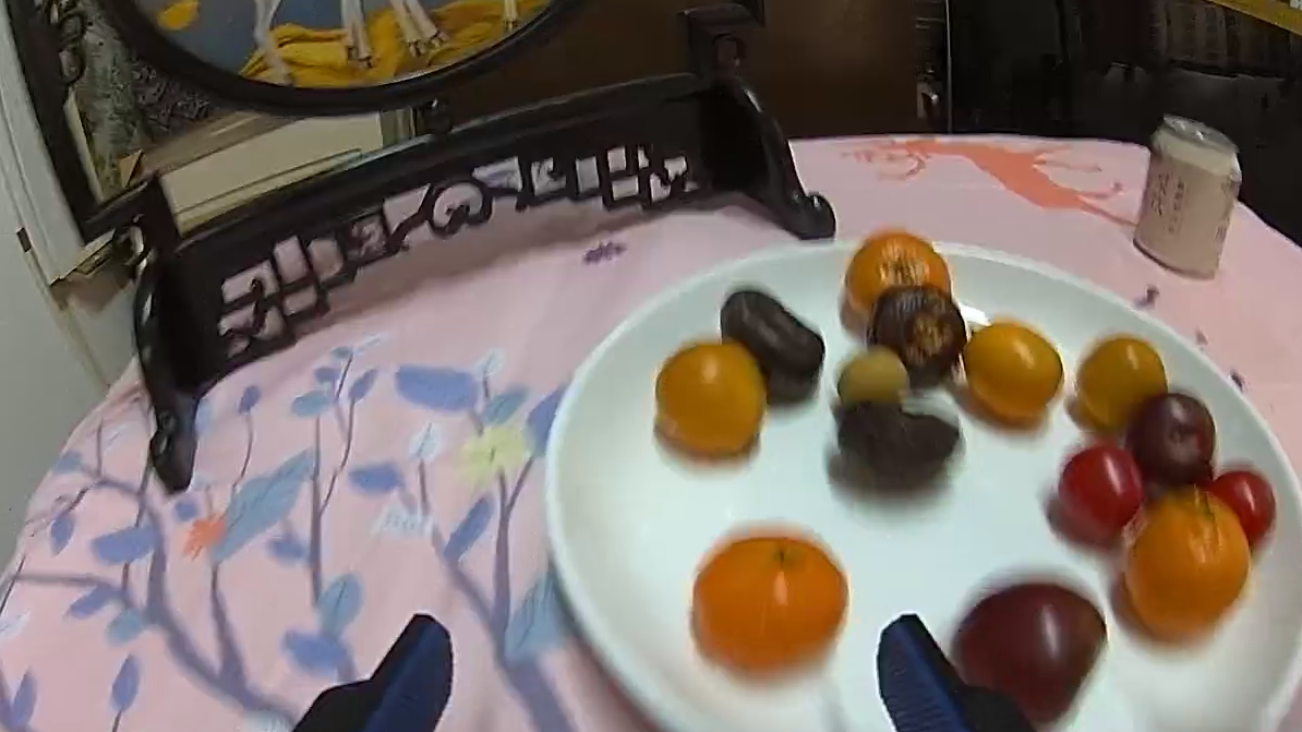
Q: Sweeping your eyes across from the left edge, would the dark red plum be seen after or before the midpoint?
A: After
Q: If the picture were gradually cropped from its left side, which of the dark red plum or the round orange mandarin near <769, 606> would survive longer?
A: The dark red plum
